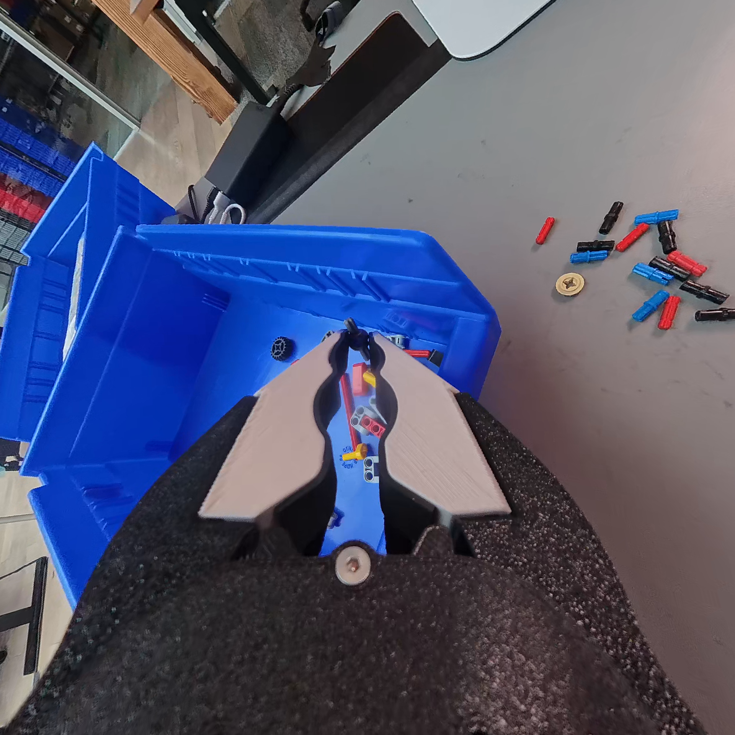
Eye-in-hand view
**quick check: the point at x=404, y=384 or the point at x=72, y=195 closer to cam?**
the point at x=404, y=384

**quick check: the point at x=657, y=423 or the point at x=564, y=696 closer to cam?**
the point at x=564, y=696

**quick check: the point at x=64, y=513 or the point at x=668, y=584 closer to cam?**
the point at x=668, y=584

**what is distance of the point at x=520, y=414 to the camera**
7 inches

**Straight-line distance, the point at x=564, y=696 to the point at x=72, y=195?**
24 inches

**What's the length of the vector from the point at x=668, y=584 to the point at x=64, y=513?**
13 inches

